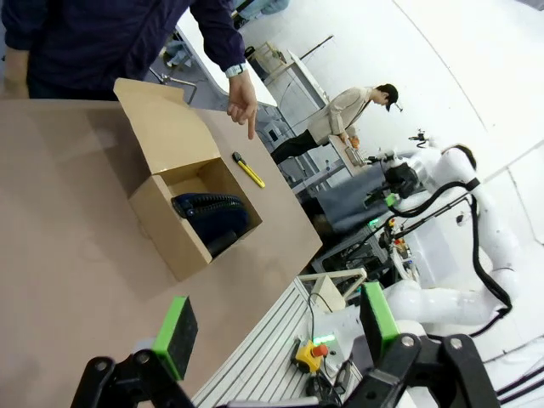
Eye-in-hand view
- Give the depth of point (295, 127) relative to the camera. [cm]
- roughly 434.1 centimetres
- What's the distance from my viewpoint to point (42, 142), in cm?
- roughly 41.6 centimetres
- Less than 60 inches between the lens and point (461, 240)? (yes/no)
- no
